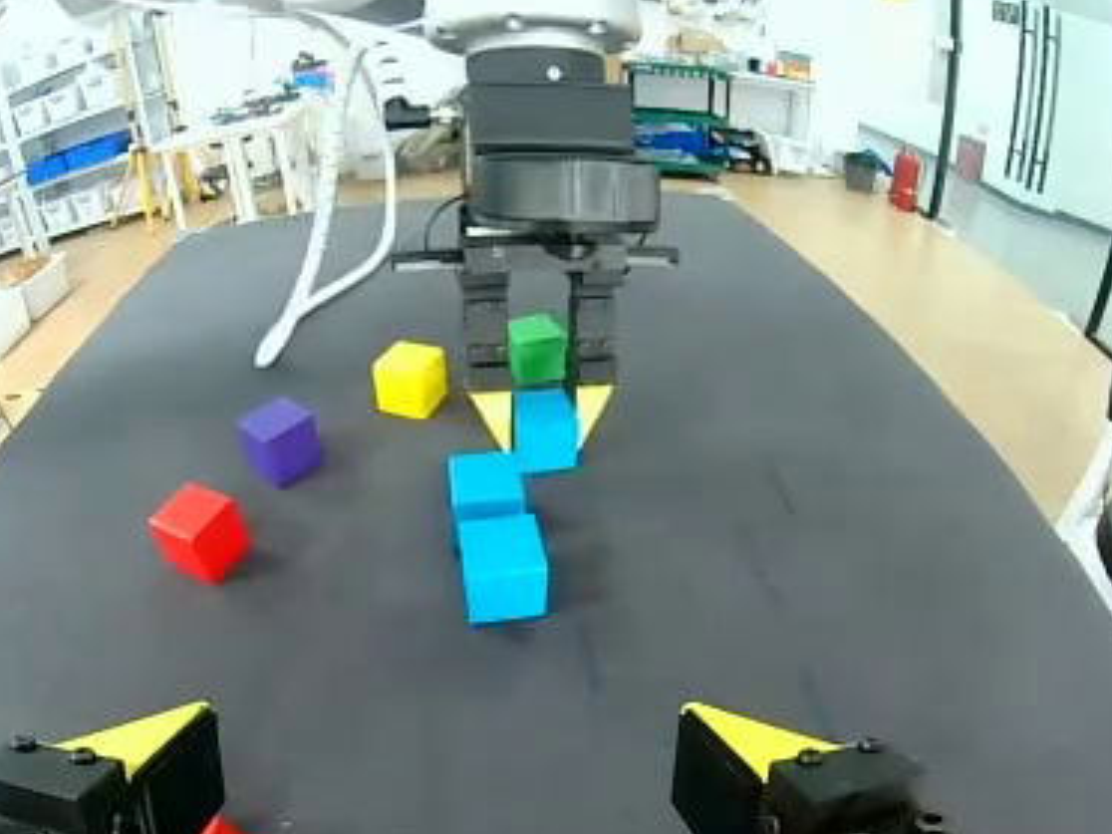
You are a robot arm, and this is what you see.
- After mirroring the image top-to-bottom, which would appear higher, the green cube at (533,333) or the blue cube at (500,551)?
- The blue cube
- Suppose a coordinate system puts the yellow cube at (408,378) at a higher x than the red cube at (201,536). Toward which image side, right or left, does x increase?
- Right
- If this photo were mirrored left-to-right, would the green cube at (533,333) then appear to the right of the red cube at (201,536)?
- No
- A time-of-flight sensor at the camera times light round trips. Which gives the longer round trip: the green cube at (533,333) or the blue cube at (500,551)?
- The green cube
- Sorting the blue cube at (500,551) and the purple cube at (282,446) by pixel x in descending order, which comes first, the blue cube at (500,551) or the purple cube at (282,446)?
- The blue cube
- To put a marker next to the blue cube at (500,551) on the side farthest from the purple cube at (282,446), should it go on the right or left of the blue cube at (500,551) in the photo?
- Right
